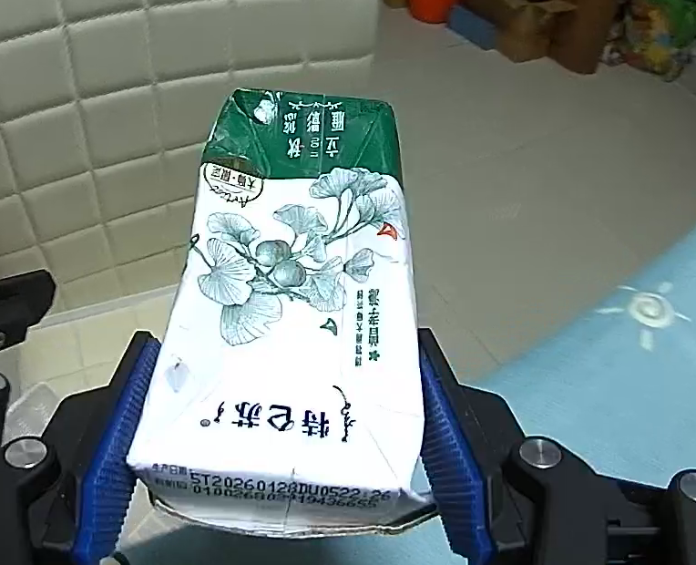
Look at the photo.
Can you tell me whether the spot at pixel (284, 31) or the carton @ (295, 303) is closer to the camera? Answer: carton @ (295, 303)
how far between the spot at pixel (302, 552) and the carton @ (295, 303)
Answer in inches. No need to be exact. Digits only. Answer: 4
Now determine: the spot at pixel (600, 482) or the spot at pixel (219, 66), which is farther from the camera? Answer: spot at pixel (219, 66)
Give me the depth of the spot at pixel (347, 504). Answer in inches. No need to be exact. Digits only. Answer: 4
